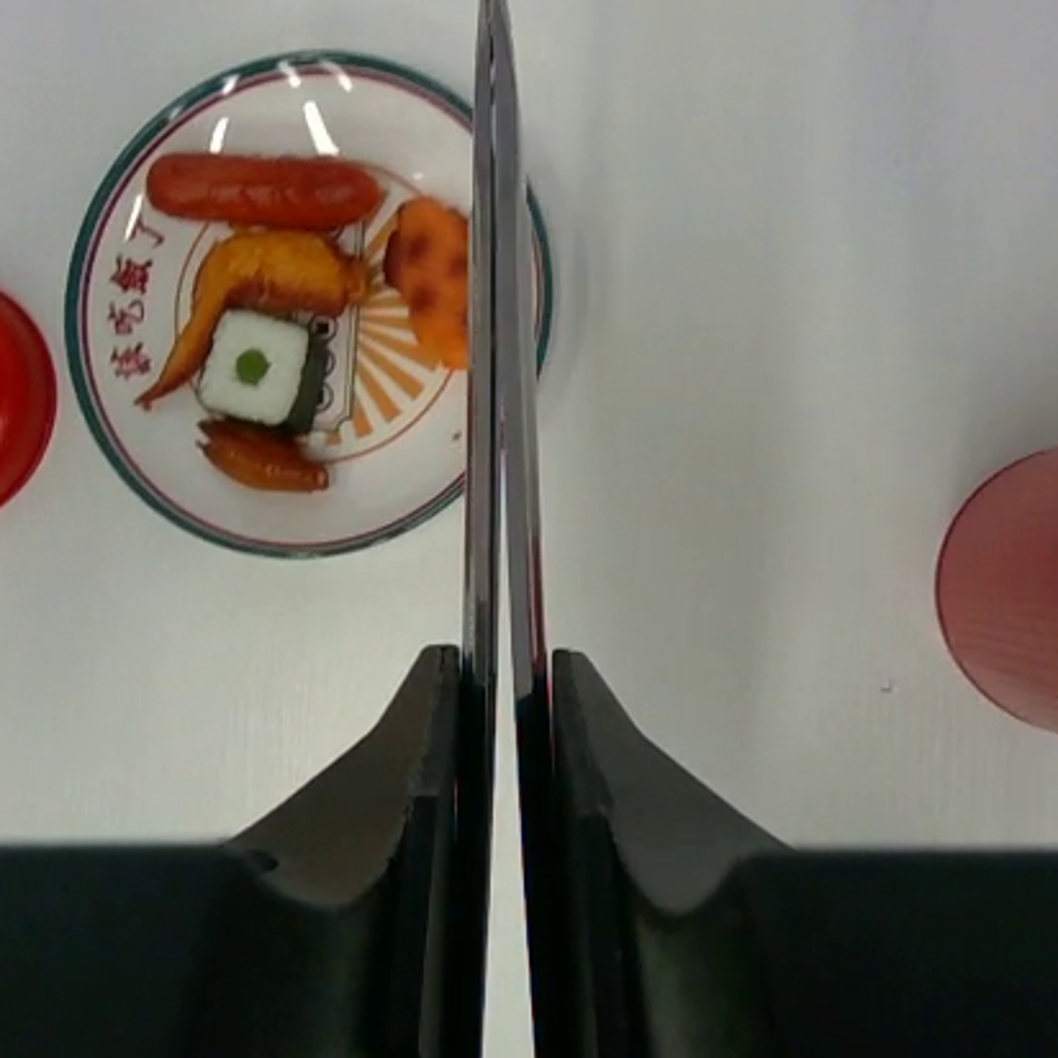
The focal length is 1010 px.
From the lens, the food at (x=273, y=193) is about 0.39m away.
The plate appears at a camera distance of 0.40m.
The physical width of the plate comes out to 0.14m.
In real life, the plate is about 0.20m long.
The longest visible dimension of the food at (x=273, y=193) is 0.10m.
